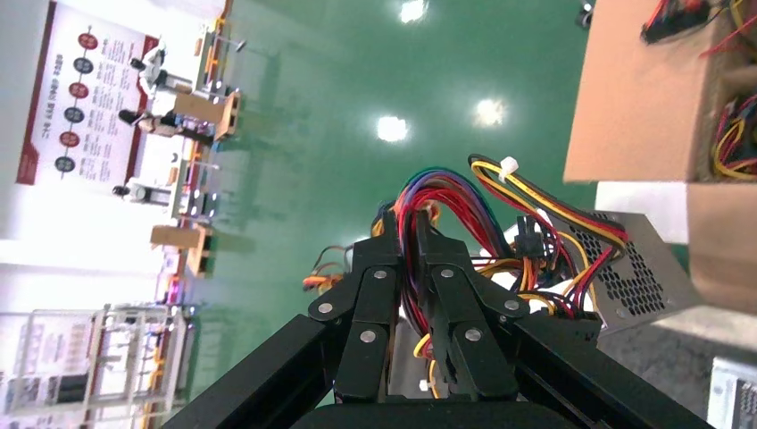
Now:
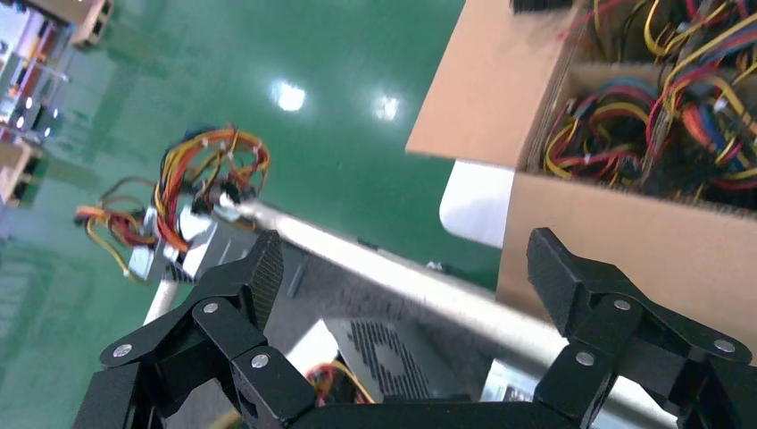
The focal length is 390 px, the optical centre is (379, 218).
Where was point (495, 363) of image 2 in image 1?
[717, 360]
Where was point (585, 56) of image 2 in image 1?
[738, 60]
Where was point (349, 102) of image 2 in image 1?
[458, 125]
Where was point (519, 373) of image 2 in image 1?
[746, 367]
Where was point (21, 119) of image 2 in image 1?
[194, 208]
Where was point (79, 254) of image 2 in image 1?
[254, 308]
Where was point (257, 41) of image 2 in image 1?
[360, 93]
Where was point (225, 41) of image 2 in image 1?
[332, 101]
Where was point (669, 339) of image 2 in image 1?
on the gripper
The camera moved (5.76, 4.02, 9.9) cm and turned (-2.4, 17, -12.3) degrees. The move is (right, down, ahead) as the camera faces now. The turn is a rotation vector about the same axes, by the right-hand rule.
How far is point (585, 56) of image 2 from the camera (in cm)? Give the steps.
In image 1: (738, 60)
Lens distortion: small
With the camera's turn undone = (738, 60) rotated by (2.4, -17, 12.3) degrees = (590, 129)
Shift in y = 129 - 56 = 73 px
Pixels from centre = 129 - 218 = -89 px
Depth = (focal length * move down - pixels from centre * move ahead) / shift = (390 * 4.02 - (-89) * 9.9) / 73 = (1567.8 - (-881.1)) / 73 = 2448.9 / 73 = 33.5 cm
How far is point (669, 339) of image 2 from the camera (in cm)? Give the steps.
In image 1: it moves with the camera, so can't triangulate
Depth by eye: about 9.8 cm
